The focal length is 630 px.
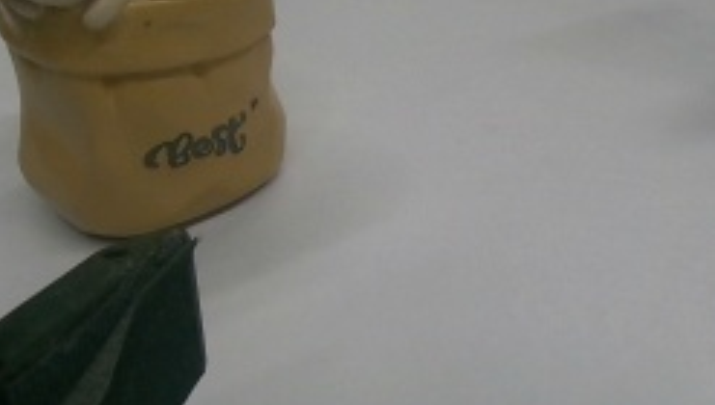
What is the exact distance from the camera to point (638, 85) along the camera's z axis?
0.31 m

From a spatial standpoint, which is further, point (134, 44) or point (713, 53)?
point (713, 53)

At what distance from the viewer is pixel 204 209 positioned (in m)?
0.22

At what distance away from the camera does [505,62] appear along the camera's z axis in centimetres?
32.3

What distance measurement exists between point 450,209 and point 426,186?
0.01 metres

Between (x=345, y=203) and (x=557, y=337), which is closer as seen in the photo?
(x=557, y=337)

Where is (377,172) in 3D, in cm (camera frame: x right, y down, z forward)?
(0.9, -1.2, 24.7)

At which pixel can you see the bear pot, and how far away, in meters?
[154, 79], 0.183 meters

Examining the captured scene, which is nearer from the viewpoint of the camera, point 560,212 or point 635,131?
point 560,212

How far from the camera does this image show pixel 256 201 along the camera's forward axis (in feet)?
0.76

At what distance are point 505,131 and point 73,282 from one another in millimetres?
222

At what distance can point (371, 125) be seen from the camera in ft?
0.89

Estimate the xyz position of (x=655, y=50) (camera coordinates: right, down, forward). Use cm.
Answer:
(17.1, -8.7, 34.3)

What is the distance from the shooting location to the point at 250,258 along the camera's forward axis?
0.21 meters

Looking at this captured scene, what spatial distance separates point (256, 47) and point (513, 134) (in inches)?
4.83

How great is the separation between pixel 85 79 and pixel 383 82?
151mm

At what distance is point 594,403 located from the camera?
0.17 meters

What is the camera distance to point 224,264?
0.21 meters
